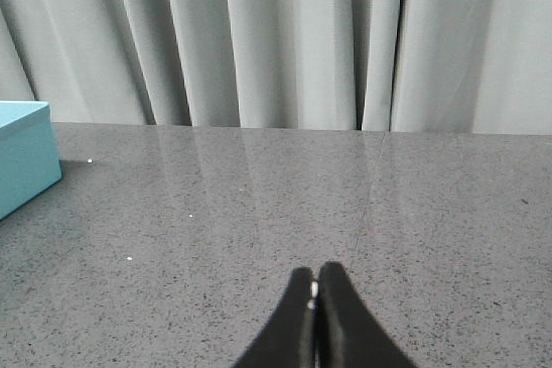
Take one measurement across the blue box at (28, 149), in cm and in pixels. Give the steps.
Physical size ≈ 12.7 cm
Edges: (28, 101), (28, 200)
Size in the image = 200 - 101 = 99 px
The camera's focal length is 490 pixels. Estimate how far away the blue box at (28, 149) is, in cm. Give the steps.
Distance = focal length * physical size / size in the image = 490 * 12.7 / 99 = 62.9 cm
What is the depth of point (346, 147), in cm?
69.2
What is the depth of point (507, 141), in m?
0.676
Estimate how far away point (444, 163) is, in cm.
62.9
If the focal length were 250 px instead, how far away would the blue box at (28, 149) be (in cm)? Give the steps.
Distance = focal length * physical size / size in the image = 250 * 12.7 / 99 = 32.1 cm
